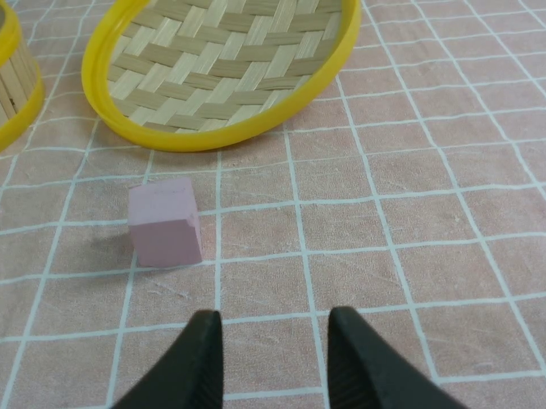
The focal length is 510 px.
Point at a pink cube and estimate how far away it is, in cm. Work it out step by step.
Pixel: (163, 217)
Opposite edges: (158, 182), (169, 266)
Size in pixels = √((169 - 158)² + (266 - 182)²) = 85 px
True size ≈ 4.7 cm
Depth = focal length × true size / size in pixels = 510 × 4.7 / 85 = 28.2 cm
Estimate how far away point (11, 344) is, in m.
0.258
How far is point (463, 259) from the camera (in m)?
0.272
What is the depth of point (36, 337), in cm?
25.9
